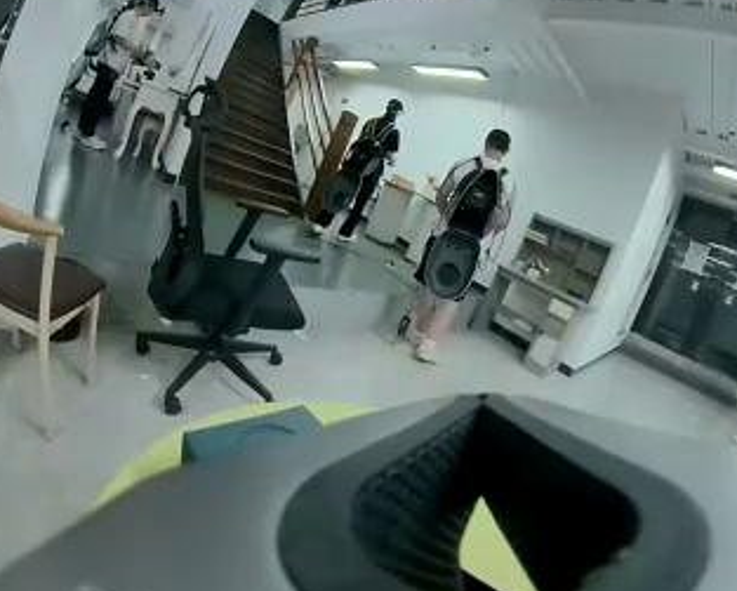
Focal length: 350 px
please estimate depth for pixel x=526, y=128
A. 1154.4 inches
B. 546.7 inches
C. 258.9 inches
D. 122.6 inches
D. 122.6 inches
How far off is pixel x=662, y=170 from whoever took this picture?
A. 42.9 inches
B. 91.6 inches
B. 91.6 inches
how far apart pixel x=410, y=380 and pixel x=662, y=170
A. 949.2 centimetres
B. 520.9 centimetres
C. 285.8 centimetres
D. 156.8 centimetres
C. 285.8 centimetres
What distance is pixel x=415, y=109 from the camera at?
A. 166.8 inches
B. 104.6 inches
A. 166.8 inches
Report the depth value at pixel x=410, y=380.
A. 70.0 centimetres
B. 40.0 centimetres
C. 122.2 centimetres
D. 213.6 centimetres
D. 213.6 centimetres
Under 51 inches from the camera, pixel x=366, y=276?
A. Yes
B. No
B. No
